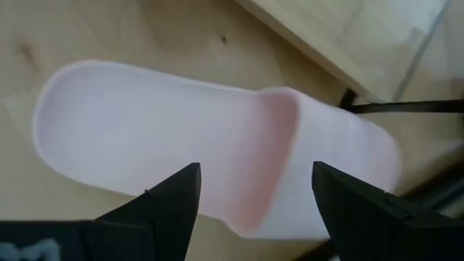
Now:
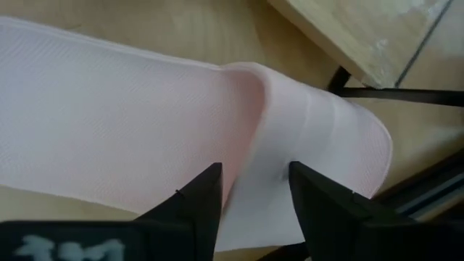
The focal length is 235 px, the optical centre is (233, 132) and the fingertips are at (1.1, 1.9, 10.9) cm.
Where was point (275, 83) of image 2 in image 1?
[303, 102]
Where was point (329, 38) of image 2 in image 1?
[337, 66]
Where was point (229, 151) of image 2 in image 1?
[267, 161]
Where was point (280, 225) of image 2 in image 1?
[311, 218]
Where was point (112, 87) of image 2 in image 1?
[169, 109]
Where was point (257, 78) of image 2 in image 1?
[289, 99]
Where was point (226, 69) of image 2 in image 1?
[258, 94]
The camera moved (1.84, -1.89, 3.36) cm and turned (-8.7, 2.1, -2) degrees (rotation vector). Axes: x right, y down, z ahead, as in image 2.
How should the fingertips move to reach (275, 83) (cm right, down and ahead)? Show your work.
In image 1: (303, 102)
Lens distortion: small
Corrected for the turn = (303, 102) rotated by (8.7, -2.1, 2) degrees = (297, 68)
Parallax in x = 297 - 275 = 22 px
Pixels from centre = 297 - 233 = 64 px
Depth = (focal length · move right - pixels from centre · move ahead) / parallax = (235 · 1.84 - 64 · 3.36) / 22 = (432.4 - 215.04) / 22 = 217.36 / 22 = 9.9 cm
Right of the camera = (x - centre x) · depth / focal length = (275 - 233) · 9.9 / 235 = 1.8 cm
Down from the camera = (y - centre y) · depth / focal length = (83 - 132) · 9.9 / 235 = -2.1 cm
Offset = (right, down, depth) - fingertips = (1.8, -2.1, 9.9) - (1.1, 1.9, 10.9) = (0.7, -4.0, -1.0) cm
Would closing now pinch that exact spot? no
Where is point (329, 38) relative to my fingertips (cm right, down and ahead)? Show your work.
In image 1: (337, 66)
Lens distortion: small
Corrected for the turn = (337, 66) rotated by (8.7, -2.1, 2) degrees = (335, 31)
Parallax in y = 31 - 38 = -7 px, too small to triangulate
Depth ≈ 12.9 cm
Right of the camera = (x - centre x) · depth / focal length = (329 - 233) · 12.9 / 235 = 5.3 cm
Down from the camera = (y - centre y) · depth / focal length = (38 - 132) · 12.9 / 235 = -5.2 cm
Offset = (right, down, depth) - fingertips = (5.3, -5.2, 12.9) - (1.1, 1.9, 10.9) = (4.2, -7.1, 2.0) cm
Would closing now pinch that exact spot? no
